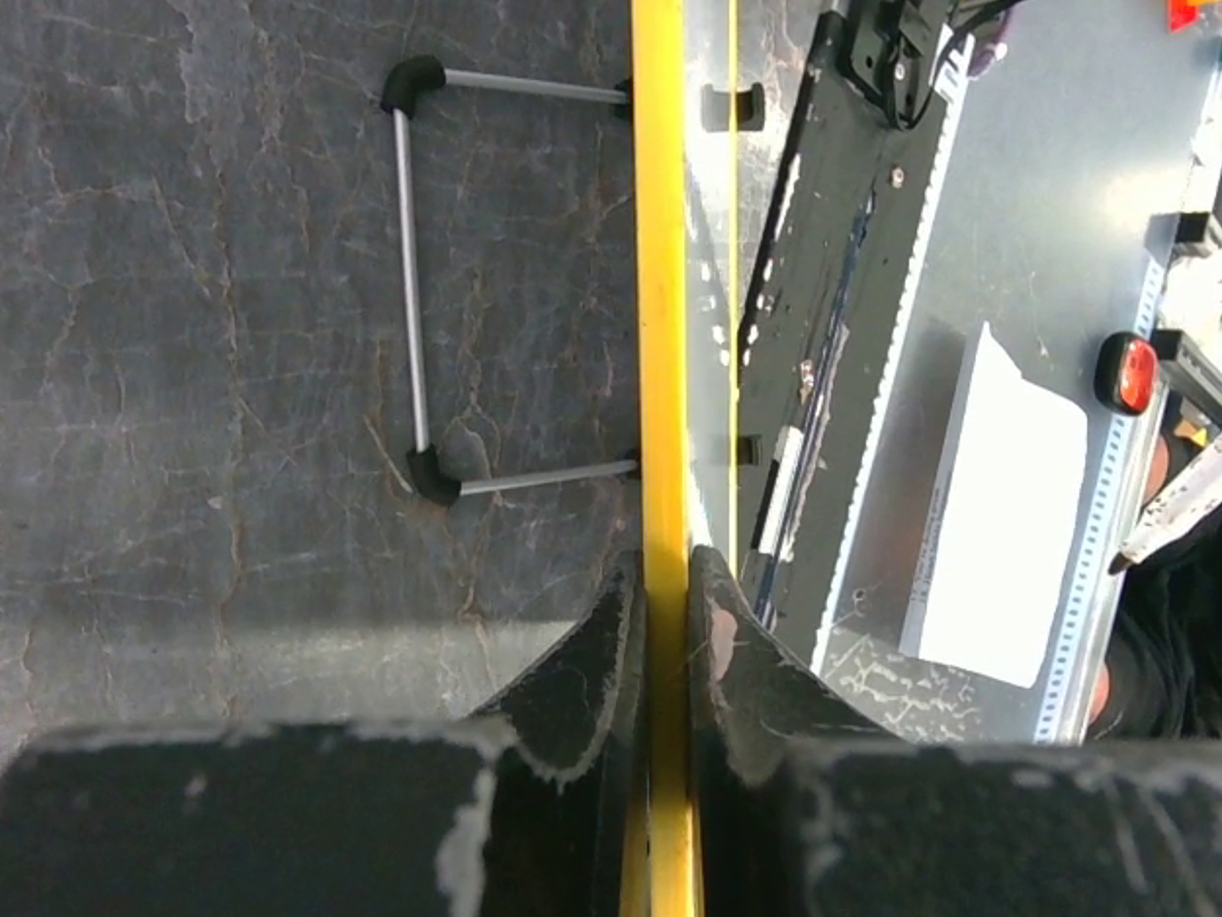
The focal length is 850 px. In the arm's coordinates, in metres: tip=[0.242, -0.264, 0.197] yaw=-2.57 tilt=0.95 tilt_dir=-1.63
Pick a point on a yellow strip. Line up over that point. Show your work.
Yellow strip: pixel (663, 38)
Where the gripper would land: (322, 447)
Error right in the picture ≈ -0.015 m (measured in the arm's xy plane; from this camera angle, the point appears right of the landing spot)
Error up in the picture ≈ 0.081 m
Picture right, in the arm's axes = (cos(yaw), sin(yaw)) = (cos(-2.57), sin(-2.57)) = (-0.841, -0.541)
Picture up, in the arm's axes = (-sin(yaw), cos(yaw)) = (0.541, -0.841)
Move = error right × picture right + error up × picture up = -0.015 × (-0.841, -0.541) + 0.081 × (0.541, -0.841) = (0.056, -0.060) m
New position = tip + move = (0.242, -0.264) + (0.056, -0.060) = (0.298, -0.324) m
Distance to move = √(0.056² + (-0.060)²) = 0.082 m
Already lined up (within 0.02 m)? 0.082 ≥ 0.02, so no
